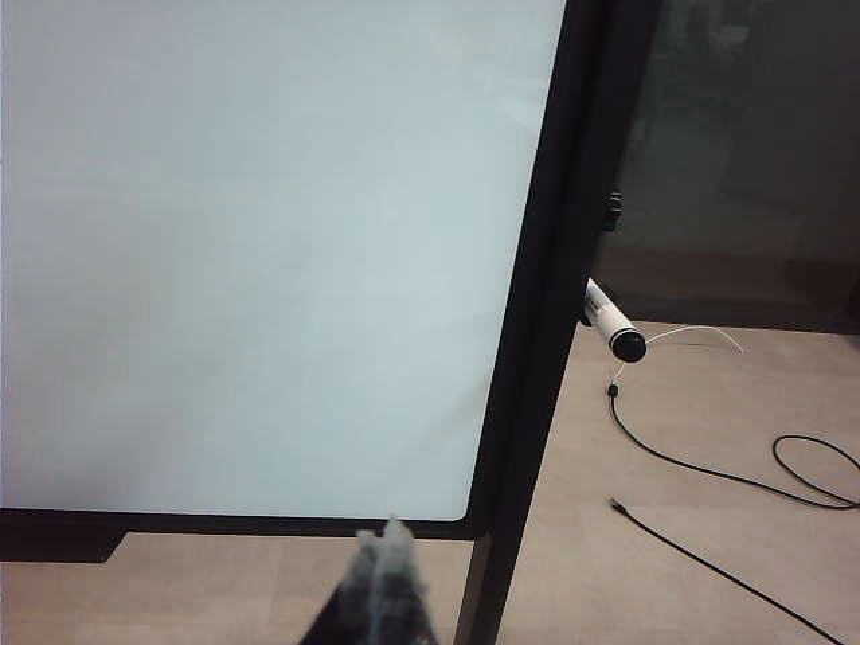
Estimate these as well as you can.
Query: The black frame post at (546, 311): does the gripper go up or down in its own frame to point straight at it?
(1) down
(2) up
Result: 1
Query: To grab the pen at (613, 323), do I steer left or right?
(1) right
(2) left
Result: 1
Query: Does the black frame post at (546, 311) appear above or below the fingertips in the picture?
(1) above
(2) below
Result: 1
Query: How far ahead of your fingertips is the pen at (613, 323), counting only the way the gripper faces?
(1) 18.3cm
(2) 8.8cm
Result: 1
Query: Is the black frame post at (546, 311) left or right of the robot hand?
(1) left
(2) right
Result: 2
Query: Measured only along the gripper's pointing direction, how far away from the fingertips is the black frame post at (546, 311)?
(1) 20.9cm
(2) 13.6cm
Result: 1
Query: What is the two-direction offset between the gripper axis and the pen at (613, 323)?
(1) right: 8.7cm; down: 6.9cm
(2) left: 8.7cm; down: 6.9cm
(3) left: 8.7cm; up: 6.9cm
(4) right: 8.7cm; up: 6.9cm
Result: 1
